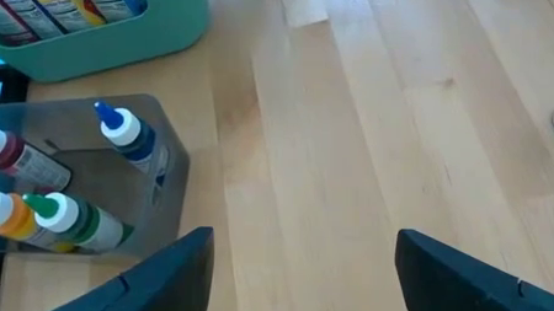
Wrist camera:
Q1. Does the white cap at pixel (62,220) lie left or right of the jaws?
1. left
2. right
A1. 1. left

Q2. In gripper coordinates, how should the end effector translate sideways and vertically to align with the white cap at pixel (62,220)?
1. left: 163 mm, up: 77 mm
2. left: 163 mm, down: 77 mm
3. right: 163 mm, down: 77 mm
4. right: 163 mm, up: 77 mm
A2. 2. left: 163 mm, down: 77 mm

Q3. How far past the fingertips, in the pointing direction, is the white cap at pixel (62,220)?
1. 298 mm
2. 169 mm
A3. 2. 169 mm

